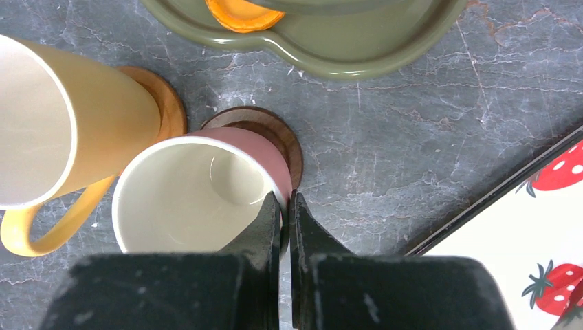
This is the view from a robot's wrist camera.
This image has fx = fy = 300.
- If the pink mug at 195,185 and the yellow mug at 80,113 were packed into a tray keeping their left-to-right order from the photo, which end would the pink mug at 195,185 go in, right or left? Format: JSON
- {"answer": "right"}
- If this photo is mirrored horizontally, which side of the yellow mug at 80,113 will the pink mug at 195,185 be on, left or right? Format: JSON
- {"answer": "left"}
